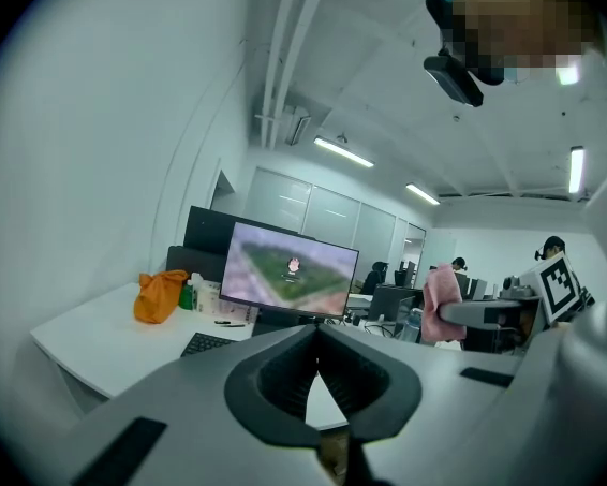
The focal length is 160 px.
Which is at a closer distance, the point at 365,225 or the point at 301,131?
the point at 301,131

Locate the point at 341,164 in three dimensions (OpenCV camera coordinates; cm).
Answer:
(83.6, -176.8, 337.7)

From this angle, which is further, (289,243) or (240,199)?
(240,199)

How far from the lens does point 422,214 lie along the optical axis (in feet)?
13.508

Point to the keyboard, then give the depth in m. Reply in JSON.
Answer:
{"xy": [211, 343], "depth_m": 0.443}

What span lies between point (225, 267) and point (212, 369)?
2.024 ft

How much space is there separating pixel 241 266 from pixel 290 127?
9.514 feet

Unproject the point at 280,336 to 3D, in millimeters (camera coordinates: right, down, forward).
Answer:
(-14, 56, 89)

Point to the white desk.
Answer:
(103, 339)

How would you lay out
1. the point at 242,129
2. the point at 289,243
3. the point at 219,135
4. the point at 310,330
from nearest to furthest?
the point at 310,330 → the point at 289,243 → the point at 219,135 → the point at 242,129

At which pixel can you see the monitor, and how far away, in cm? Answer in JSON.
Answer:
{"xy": [289, 271], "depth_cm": 64.2}

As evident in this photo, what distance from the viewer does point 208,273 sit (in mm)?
709

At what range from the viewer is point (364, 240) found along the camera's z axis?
3576mm

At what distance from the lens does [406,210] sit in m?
3.931

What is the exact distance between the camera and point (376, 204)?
143.70 inches

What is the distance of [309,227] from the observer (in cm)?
325.4

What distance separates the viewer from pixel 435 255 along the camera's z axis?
151.53 inches

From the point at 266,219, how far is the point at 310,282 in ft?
8.412

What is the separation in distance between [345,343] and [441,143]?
13.256 ft

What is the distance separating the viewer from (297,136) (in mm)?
2821
